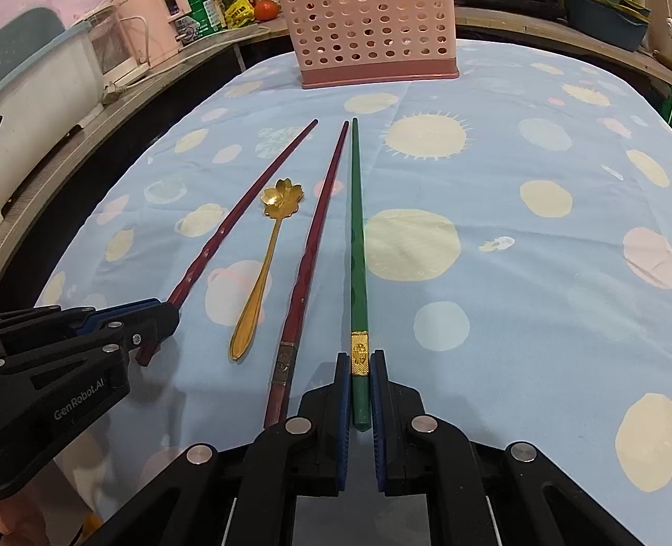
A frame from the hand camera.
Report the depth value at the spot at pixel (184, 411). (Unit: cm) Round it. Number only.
13
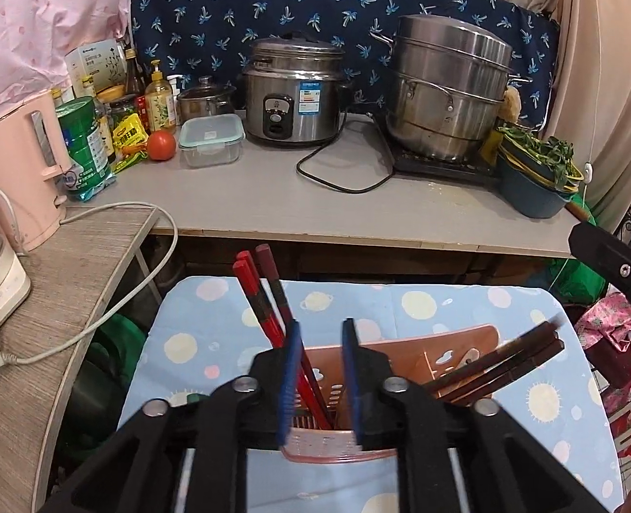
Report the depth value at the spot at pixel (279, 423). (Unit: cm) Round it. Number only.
7
